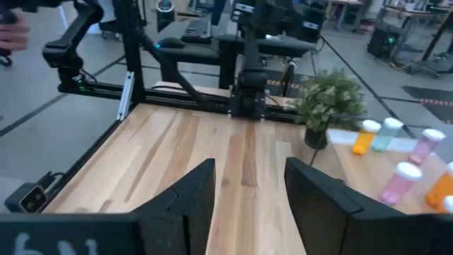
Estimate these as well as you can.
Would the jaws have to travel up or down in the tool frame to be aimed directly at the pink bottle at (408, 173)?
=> down
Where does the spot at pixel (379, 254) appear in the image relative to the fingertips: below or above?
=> below
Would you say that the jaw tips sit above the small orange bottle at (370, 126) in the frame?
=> no
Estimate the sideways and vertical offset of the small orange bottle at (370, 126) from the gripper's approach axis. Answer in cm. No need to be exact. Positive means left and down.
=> -23, 7
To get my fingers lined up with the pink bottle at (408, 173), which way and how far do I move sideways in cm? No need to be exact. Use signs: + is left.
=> -22
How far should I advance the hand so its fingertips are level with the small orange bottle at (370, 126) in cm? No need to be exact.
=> 26
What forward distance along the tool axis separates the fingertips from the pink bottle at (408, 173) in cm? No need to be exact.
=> 16
